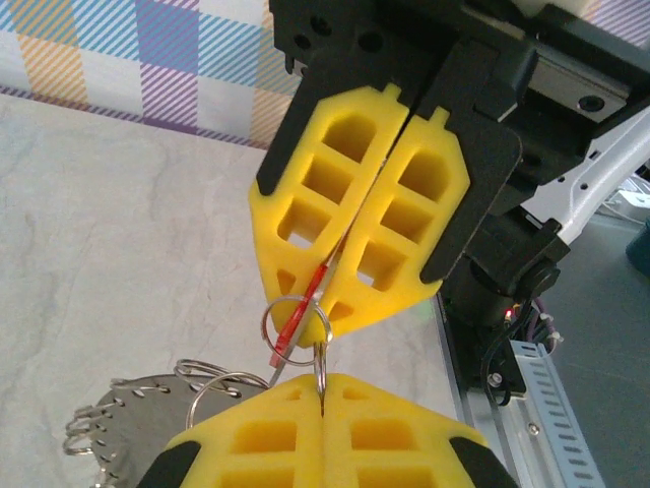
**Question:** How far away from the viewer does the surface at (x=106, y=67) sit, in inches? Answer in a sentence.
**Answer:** The z-distance from the camera to the surface at (x=106, y=67) is 23.9 in.

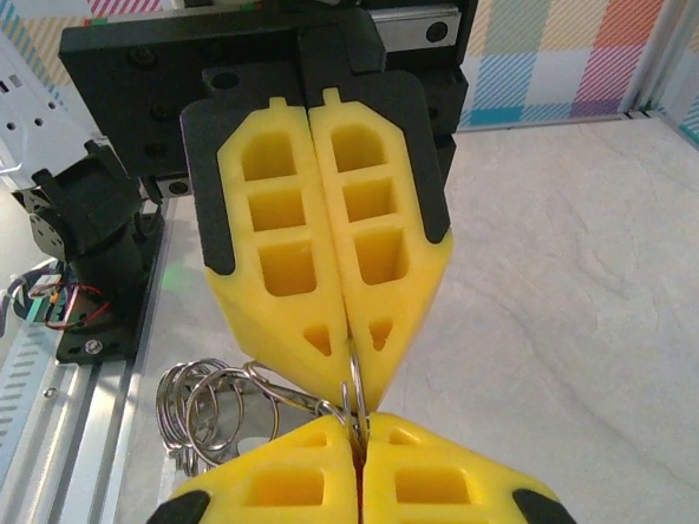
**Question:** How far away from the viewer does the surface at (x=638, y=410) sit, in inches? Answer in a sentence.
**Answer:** The z-distance from the camera to the surface at (x=638, y=410) is 14.8 in.

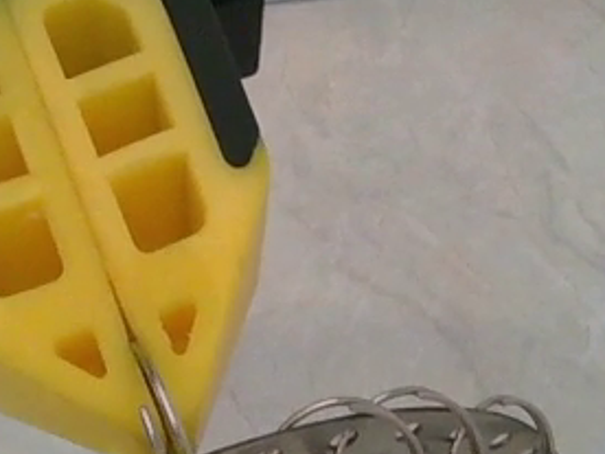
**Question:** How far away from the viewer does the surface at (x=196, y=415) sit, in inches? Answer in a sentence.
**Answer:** The z-distance from the camera to the surface at (x=196, y=415) is 4.1 in.

